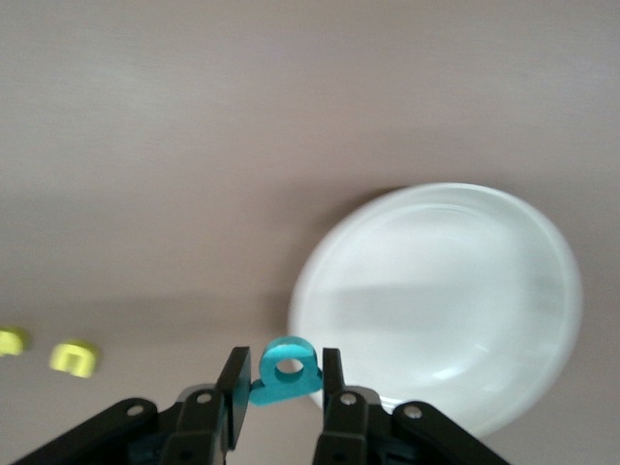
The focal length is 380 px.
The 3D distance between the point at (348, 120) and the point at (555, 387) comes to 27 cm.
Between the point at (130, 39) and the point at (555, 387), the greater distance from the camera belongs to the point at (555, 387).
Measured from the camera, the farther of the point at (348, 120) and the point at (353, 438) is the point at (348, 120).
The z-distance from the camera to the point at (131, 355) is 28 cm.
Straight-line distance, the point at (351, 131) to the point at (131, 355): 23 cm.
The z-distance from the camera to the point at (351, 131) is 25 cm.
